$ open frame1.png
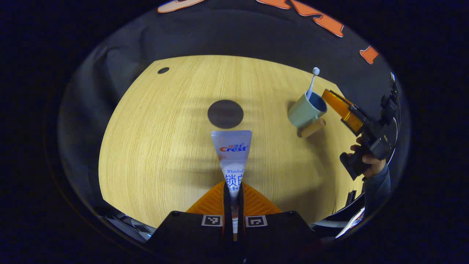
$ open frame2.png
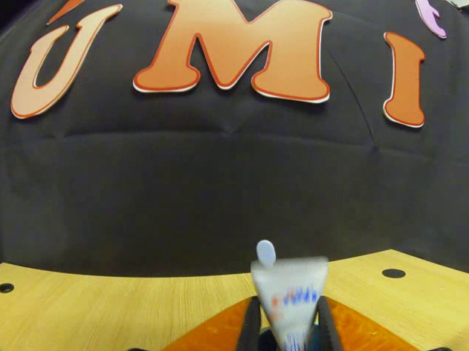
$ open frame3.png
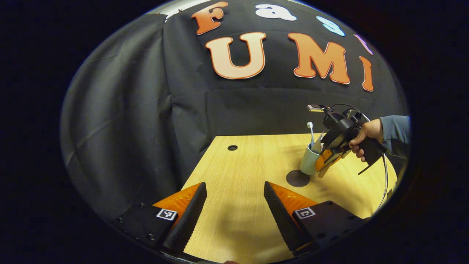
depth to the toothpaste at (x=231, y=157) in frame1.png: 12.8 cm
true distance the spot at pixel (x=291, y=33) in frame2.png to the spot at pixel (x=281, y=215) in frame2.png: 44.1 cm
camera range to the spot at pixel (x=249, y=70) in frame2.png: 42.0 cm
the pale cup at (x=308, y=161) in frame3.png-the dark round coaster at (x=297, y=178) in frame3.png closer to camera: the pale cup
